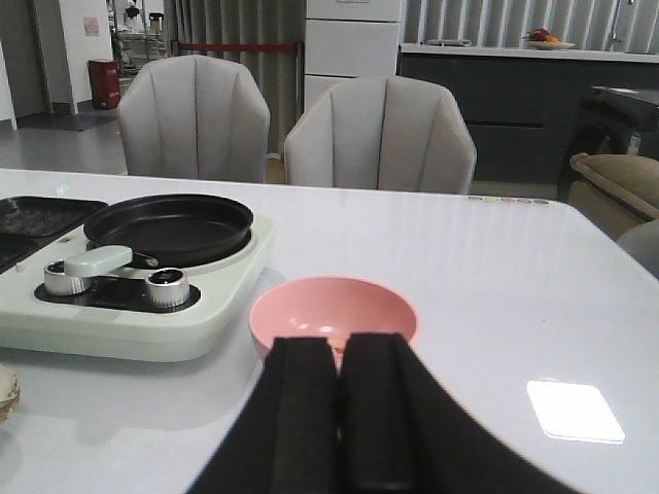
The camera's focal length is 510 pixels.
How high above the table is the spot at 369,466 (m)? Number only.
0.208
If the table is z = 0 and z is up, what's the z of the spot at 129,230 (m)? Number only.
0.059
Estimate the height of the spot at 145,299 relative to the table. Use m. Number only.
0.063
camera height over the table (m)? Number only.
0.265
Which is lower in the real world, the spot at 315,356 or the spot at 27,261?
spot at 27,261
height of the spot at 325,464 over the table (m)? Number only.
0.208
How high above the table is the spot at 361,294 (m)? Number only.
0.052
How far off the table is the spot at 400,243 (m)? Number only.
0.000
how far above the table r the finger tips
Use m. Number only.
0.192
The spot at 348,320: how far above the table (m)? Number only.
0.033
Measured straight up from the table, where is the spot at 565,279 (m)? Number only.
0.000
